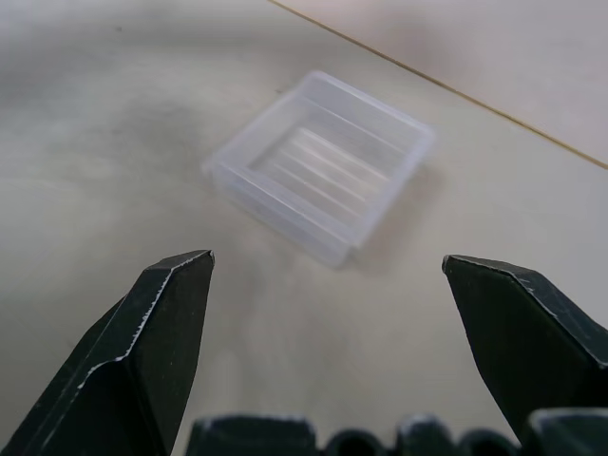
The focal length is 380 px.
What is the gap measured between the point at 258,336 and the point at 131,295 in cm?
12.9

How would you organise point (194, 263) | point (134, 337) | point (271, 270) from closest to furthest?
point (134, 337)
point (194, 263)
point (271, 270)

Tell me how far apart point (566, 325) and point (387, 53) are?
323mm

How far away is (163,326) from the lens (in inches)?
2.69

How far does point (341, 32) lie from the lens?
347 mm

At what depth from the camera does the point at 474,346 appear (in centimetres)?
8.9

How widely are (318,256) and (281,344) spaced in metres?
0.06

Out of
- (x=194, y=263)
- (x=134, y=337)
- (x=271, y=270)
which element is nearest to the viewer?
(x=134, y=337)

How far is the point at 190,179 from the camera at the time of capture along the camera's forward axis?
239 mm

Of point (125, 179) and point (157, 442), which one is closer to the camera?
point (157, 442)

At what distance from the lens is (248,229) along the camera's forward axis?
0.22 m

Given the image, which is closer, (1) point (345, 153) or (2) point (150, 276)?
(2) point (150, 276)

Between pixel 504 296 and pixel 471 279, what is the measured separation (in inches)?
0.55

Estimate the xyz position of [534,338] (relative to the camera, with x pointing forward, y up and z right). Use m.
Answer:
(0.068, -0.021, 0.043)

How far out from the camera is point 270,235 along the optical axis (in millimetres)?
223

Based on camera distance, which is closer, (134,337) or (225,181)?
(134,337)

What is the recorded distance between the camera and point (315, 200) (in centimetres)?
24.0

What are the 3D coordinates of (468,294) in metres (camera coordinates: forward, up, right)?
(0.092, -0.017, 0.042)

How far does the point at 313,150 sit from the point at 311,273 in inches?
3.73

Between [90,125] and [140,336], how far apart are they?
0.24m

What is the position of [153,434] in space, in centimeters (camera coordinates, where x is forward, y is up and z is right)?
(6.3, -3.6, -2.5)

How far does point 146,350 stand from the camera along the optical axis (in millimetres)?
62

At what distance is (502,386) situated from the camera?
0.08 m
